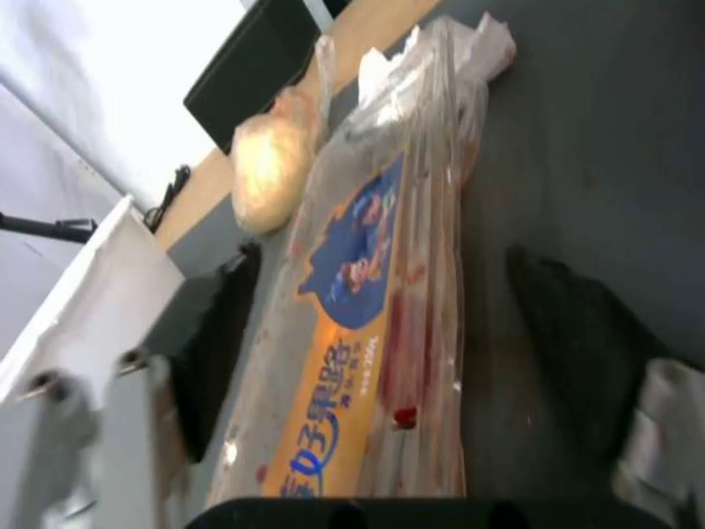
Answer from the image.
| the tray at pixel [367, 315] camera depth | 13 cm |
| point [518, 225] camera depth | 15 cm |
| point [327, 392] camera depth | 12 cm |
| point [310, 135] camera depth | 30 cm |
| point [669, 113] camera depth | 13 cm |
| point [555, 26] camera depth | 19 cm |
